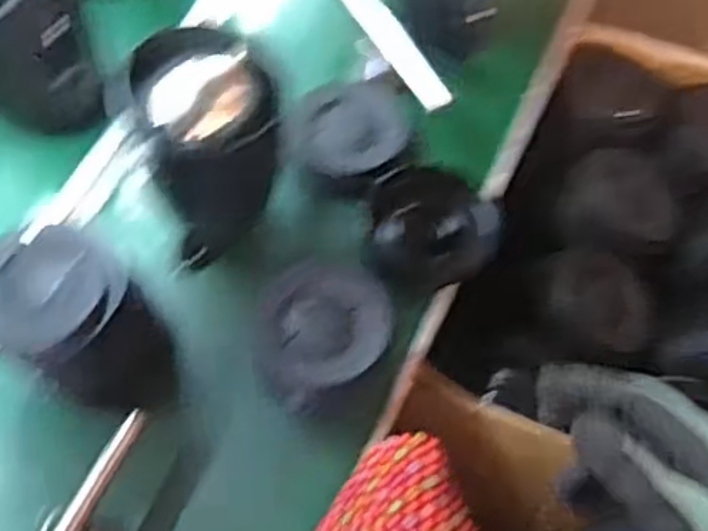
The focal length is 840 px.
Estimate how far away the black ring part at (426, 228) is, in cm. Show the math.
Edges: (367, 229), (502, 229)
Actual size ~ 12.4 cm
Size in the image = 502 - 367 = 135 px
Depth = focal length * actual size / size in the image = 840 * 12.4 / 135 = 77.2 cm
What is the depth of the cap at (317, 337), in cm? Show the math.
Edges: (323, 258), (323, 414)
Actual size ~ 13.1 cm
Size in the image = 414 - 258 = 156 px
Depth = focal length * actual size / size in the image = 840 * 13.1 / 156 = 70.5 cm
